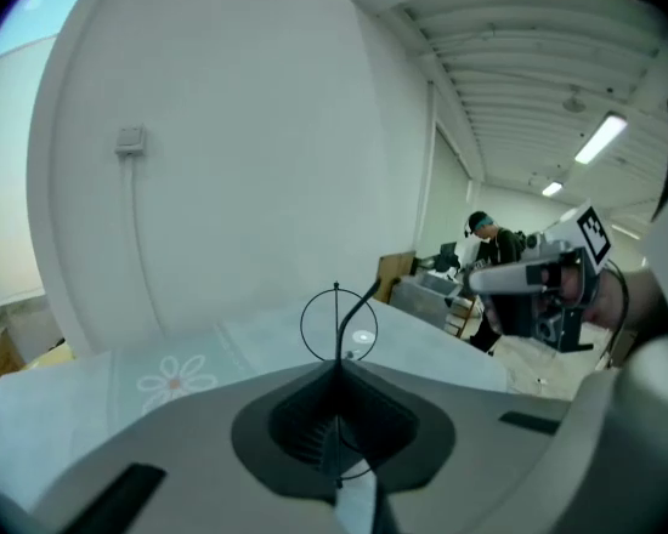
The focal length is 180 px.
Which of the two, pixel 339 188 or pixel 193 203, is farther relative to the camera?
pixel 339 188

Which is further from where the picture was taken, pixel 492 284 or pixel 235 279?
pixel 235 279

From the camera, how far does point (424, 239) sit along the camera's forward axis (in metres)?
2.296

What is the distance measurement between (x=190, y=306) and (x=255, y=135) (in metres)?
0.657

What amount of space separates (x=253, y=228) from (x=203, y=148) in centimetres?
32.5

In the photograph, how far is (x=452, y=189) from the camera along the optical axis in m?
2.692

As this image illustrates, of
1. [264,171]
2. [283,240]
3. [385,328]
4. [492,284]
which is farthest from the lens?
[283,240]

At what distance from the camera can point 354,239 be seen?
107.4cm

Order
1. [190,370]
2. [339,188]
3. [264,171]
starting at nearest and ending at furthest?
1. [190,370]
2. [264,171]
3. [339,188]

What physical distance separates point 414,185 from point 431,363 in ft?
4.923

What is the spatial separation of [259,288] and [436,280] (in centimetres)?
146.2

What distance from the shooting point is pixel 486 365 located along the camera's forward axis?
12.33 inches

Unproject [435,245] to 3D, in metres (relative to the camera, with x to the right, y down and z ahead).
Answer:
(1.638, -0.352, 2.728)

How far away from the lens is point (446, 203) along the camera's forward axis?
8.591ft

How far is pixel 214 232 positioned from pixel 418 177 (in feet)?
5.219

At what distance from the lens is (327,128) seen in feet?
2.379

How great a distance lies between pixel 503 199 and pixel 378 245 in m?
4.523

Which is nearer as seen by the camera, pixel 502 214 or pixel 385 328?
pixel 385 328

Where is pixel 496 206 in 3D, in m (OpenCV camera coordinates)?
(3.945, -1.504, 3.485)

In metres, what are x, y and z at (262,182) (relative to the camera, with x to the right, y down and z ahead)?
(-0.264, -0.315, 0.627)

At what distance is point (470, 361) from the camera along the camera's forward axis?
33.3 cm

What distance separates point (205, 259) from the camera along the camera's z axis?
56.4 centimetres

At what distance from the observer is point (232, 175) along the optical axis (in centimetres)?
54.6
